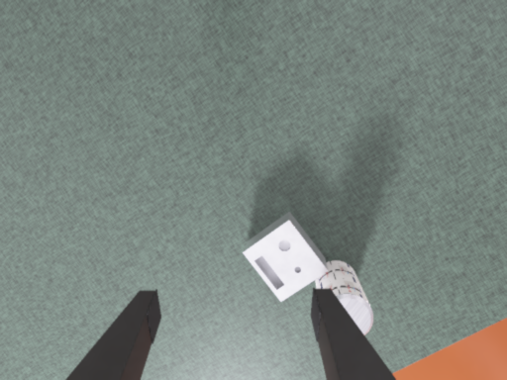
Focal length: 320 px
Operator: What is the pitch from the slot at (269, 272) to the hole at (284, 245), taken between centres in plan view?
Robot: 0.049 m
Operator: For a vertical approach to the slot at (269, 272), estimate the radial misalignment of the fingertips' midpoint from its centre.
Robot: 0.131 m
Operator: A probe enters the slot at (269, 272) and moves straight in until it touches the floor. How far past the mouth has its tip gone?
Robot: 0.016 m
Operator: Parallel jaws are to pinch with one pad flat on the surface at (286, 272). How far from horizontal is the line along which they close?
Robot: 90 deg
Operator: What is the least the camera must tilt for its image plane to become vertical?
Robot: 78 deg
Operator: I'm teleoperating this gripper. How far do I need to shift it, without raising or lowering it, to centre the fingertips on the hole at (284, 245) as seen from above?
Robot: 0.088 m
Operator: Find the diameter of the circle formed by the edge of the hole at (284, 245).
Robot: 0.018 m
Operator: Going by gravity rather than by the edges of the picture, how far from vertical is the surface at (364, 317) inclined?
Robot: 89 deg
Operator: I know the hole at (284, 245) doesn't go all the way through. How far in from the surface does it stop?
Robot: 0.007 m
